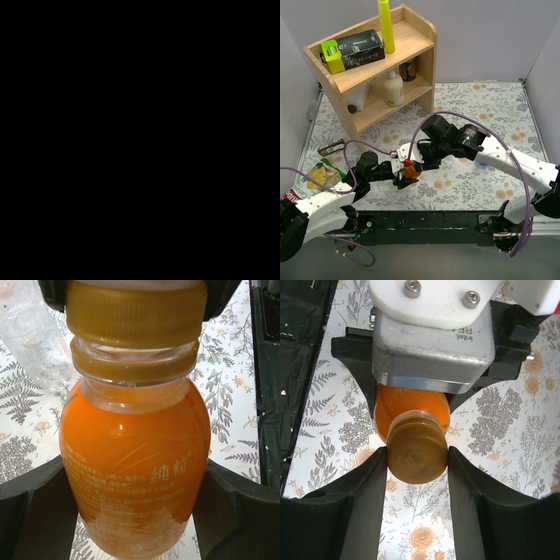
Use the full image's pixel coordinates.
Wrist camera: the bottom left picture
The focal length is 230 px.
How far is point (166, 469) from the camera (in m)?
0.07
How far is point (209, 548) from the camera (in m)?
0.10
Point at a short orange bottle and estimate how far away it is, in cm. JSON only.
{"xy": [136, 472], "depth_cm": 7.1}
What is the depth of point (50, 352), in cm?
27.5
